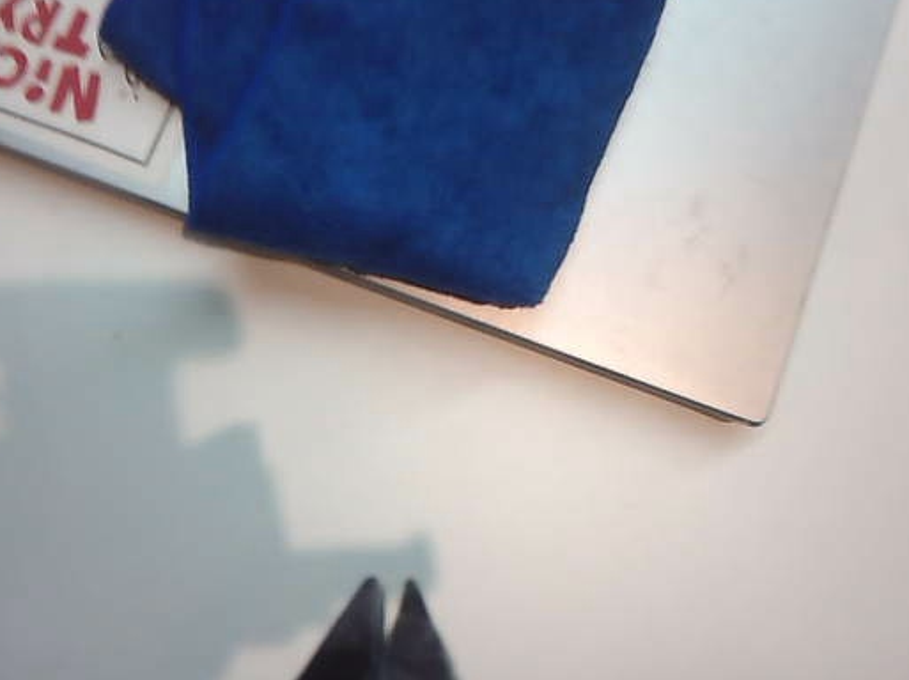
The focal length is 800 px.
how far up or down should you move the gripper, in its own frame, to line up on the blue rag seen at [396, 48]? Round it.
Up: 2 centimetres

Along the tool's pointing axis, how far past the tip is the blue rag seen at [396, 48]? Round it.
21 centimetres

